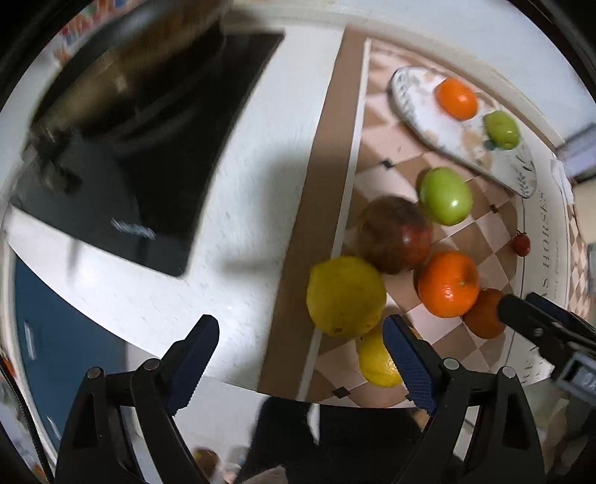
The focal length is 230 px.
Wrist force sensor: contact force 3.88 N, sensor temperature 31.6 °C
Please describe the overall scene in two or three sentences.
The photograph shows a white surface viewed from above through a wide-angle lens, with kitchen items on one side and a patterned mat on the other. Several pieces of produce in various colours are arranged on the mat and on a dish. Parts of black gripper hardware are visible along the lower edge of the view.
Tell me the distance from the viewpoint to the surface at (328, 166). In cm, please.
21.7 cm
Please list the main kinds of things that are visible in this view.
Fruit, a plate, a checkered mat, a cooktop, a pan, a table and gripper fingers.
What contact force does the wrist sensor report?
3.88 N
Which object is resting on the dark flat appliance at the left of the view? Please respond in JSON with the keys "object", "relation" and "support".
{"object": "pan", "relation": "on", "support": "black cooktop"}
